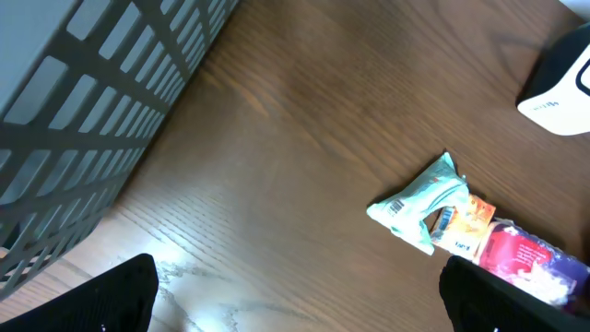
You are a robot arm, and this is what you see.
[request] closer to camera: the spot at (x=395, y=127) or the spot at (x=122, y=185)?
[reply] the spot at (x=122, y=185)
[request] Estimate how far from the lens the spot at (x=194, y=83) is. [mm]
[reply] approximately 335 mm
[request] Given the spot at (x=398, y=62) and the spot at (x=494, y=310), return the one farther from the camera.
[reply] the spot at (x=398, y=62)
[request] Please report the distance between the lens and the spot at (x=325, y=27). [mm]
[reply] approximately 358 mm
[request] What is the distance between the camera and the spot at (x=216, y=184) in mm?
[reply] approximately 340 mm
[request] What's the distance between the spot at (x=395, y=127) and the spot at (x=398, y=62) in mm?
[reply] approximately 82 mm
